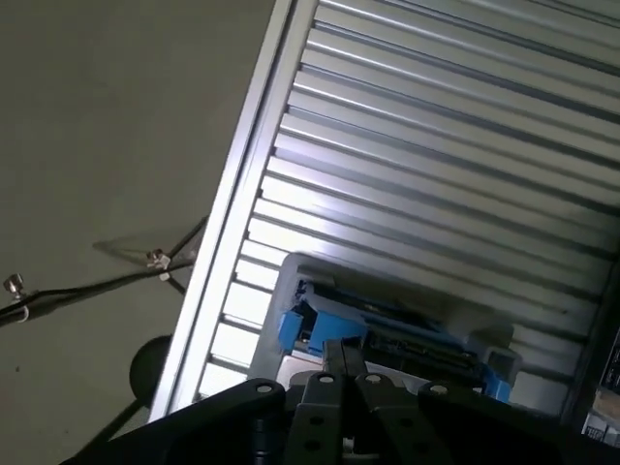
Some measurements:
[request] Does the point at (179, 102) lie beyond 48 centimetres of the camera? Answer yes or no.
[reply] yes
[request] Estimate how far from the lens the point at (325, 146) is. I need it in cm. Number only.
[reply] 34.8
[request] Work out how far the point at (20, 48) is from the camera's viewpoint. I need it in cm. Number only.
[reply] 117.1
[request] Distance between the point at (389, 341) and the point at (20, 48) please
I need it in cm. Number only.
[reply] 148.8
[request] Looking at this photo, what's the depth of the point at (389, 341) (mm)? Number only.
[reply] 203
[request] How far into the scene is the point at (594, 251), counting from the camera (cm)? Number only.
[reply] 34.3
